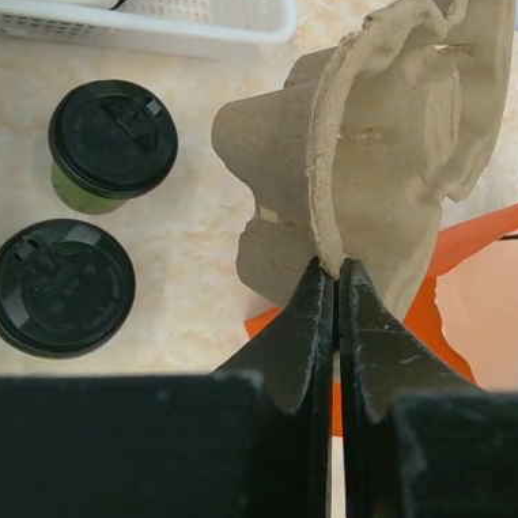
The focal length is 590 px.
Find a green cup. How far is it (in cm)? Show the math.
Pixel: (110, 124)
Edges: (49, 147), (177, 147)
Size in the image = 177 - 49 = 128 px
True size ≈ 8.6 cm
Depth = focal length · true size / size in the image = 590 · 8.6 / 128 = 39.6 cm
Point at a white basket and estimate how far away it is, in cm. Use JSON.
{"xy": [211, 8], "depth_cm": 63.2}
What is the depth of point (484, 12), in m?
0.22
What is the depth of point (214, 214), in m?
0.57
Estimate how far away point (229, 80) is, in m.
0.62
